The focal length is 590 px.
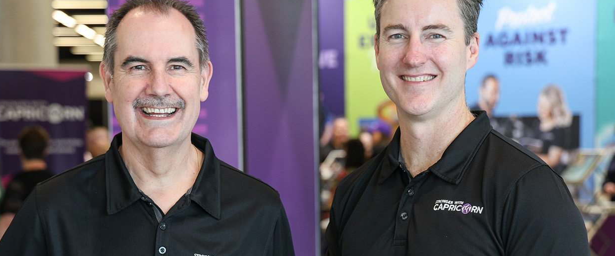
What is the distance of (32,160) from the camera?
430cm

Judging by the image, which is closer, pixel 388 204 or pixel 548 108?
pixel 388 204

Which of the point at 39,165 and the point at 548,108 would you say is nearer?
the point at 39,165

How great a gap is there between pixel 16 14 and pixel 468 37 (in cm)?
650

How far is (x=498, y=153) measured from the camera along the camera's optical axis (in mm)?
1481

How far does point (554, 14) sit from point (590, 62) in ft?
1.96

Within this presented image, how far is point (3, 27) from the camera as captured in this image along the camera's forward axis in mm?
6638

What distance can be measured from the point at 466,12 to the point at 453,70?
17 centimetres

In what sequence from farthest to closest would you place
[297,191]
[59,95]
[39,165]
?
[59,95] > [39,165] > [297,191]

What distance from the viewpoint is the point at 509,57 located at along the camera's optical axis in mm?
6247

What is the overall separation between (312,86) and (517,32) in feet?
11.4

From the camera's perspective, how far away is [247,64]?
9.59ft

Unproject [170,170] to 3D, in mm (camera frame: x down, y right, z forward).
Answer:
(118, -380, 1646)

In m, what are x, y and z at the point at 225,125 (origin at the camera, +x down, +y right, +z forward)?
(-0.01, -0.40, 2.90)

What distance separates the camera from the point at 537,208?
4.36ft

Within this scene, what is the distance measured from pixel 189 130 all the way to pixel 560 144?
5.18 metres

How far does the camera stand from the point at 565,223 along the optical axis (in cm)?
132

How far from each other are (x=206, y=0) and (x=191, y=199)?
1508 mm

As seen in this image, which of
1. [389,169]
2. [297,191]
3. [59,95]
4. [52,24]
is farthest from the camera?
[52,24]

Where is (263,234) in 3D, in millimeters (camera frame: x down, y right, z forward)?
(302, -124, 1683)

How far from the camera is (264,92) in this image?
308 centimetres

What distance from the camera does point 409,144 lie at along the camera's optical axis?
159cm
